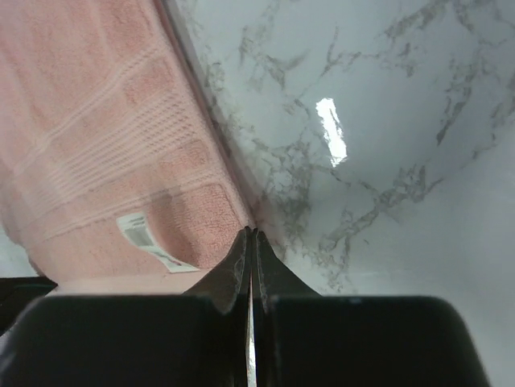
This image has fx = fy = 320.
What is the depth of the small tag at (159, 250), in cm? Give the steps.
True span ≈ 5.3 cm
Edge pixels: (124, 215), (180, 271)
Span in pixels = √((180 − 124)² + (271 − 215)²) = 79 px
Depth = focal length × true span ÷ span in pixels = 320 × 5.3 ÷ 79 = 21.5 cm
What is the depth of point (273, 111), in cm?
13.4
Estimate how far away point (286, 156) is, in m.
0.139
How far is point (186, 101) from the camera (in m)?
0.154
